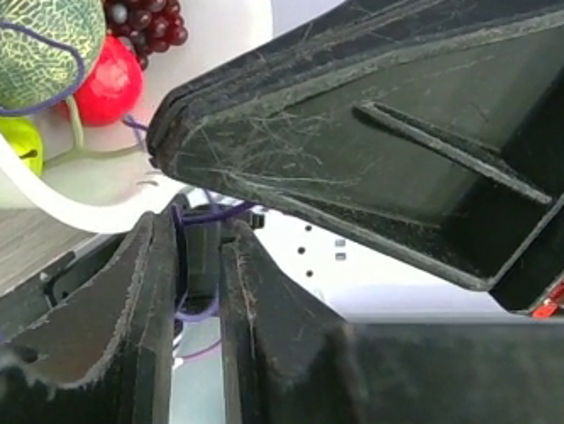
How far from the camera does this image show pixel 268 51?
0.12 m

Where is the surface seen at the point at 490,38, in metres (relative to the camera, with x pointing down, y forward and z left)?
(-0.030, 0.115, -0.035)

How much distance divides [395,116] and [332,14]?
0.02 m

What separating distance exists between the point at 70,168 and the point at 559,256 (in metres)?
0.40

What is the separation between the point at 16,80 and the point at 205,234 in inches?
12.99

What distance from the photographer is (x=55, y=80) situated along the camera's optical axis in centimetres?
42.7

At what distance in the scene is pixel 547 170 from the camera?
0.14 metres

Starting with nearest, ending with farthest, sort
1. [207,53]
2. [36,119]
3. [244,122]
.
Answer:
[244,122] < [36,119] < [207,53]

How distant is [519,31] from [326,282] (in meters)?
0.41

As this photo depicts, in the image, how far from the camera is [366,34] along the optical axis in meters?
0.12

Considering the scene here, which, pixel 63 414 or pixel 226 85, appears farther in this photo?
pixel 226 85

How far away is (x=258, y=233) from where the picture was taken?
0.52m

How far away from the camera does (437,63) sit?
0.400 feet

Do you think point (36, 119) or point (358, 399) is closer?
point (358, 399)

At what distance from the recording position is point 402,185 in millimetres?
139

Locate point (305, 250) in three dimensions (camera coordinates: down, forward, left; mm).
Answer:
(28, 522, -17)

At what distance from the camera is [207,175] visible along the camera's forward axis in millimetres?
113

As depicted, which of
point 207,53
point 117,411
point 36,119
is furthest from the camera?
point 207,53

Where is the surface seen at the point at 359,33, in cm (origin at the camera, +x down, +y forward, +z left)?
(-3.2, 11.7, -1.4)

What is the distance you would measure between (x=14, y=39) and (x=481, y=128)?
34.0cm

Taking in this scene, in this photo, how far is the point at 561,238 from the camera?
0.14m

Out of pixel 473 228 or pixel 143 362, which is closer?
pixel 143 362

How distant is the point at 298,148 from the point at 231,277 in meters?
0.03
